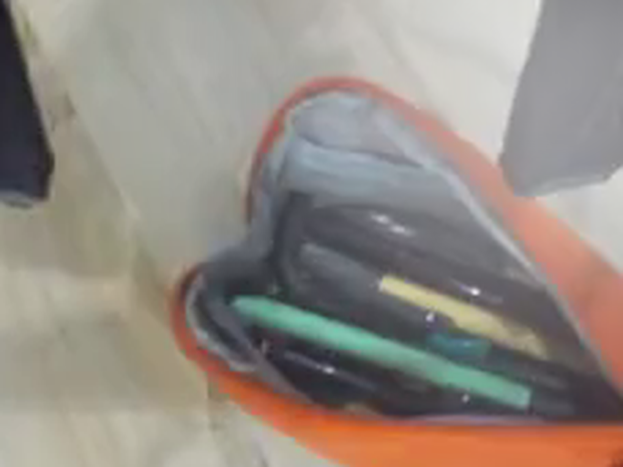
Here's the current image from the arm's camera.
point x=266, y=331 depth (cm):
37.3
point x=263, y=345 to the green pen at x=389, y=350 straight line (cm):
4.8
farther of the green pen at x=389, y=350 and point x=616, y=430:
green pen at x=389, y=350
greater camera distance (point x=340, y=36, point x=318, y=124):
point x=340, y=36
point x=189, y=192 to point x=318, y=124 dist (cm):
7.9
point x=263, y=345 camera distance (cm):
37.6
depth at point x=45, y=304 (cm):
41.4
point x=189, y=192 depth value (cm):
42.1
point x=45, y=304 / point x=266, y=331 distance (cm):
10.3
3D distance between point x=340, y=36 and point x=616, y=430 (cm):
20.8
